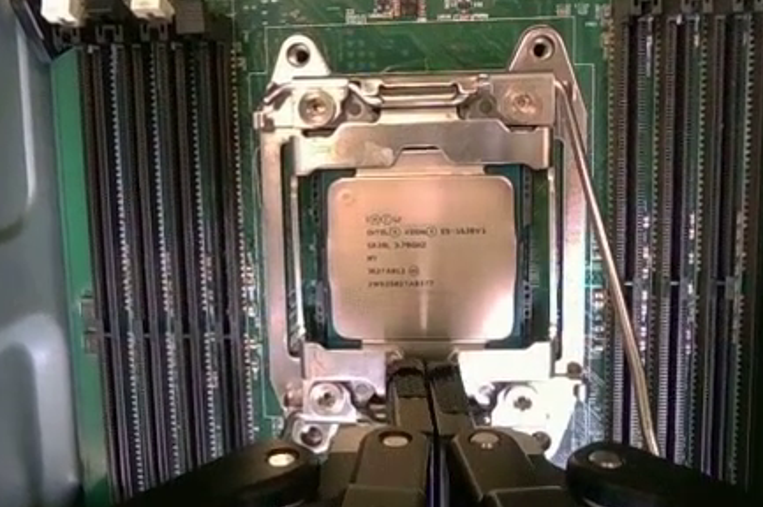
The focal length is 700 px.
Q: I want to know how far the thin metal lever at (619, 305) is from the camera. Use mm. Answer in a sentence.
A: The distance from the camera to the thin metal lever at (619, 305) is 161 millimetres.
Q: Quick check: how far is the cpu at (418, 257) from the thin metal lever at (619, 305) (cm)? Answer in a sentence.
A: Measured in 3D, the distance from the cpu at (418, 257) to the thin metal lever at (619, 305) is 4.8 centimetres.
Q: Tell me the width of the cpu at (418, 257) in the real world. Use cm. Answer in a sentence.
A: For the cpu at (418, 257), the width is 4.4 centimetres.
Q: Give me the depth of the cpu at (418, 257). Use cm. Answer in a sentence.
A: Relative to the camera, the cpu at (418, 257) sits at a depth of 15.9 centimetres.
